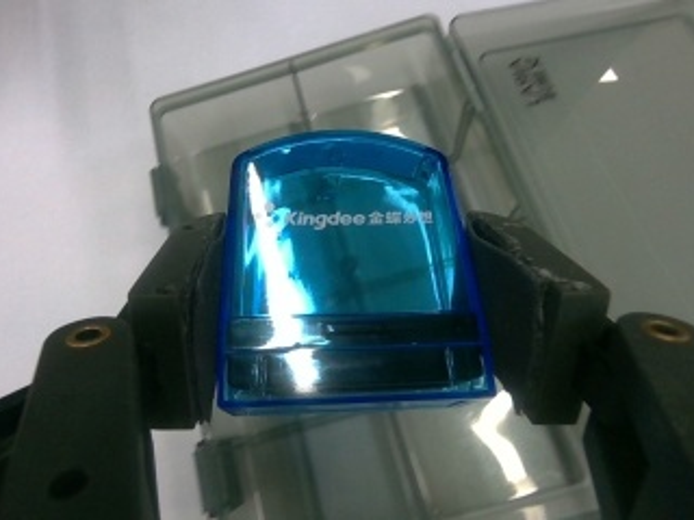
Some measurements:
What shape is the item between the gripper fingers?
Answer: roughly rectangular with a curved top edge
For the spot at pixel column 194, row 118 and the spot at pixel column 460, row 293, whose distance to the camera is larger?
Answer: The spot at pixel column 194, row 118
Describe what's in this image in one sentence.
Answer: A black two-jaw gripper holds a shiny translucent blue plastic item with Kingdee printed on it, above an open clear-grey plastic box on a white surface.
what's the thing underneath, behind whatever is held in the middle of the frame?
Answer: an open see-through plastic box
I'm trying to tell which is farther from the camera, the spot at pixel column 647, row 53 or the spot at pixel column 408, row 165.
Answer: The spot at pixel column 647, row 53
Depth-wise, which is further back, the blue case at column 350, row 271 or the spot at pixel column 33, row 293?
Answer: The spot at pixel column 33, row 293
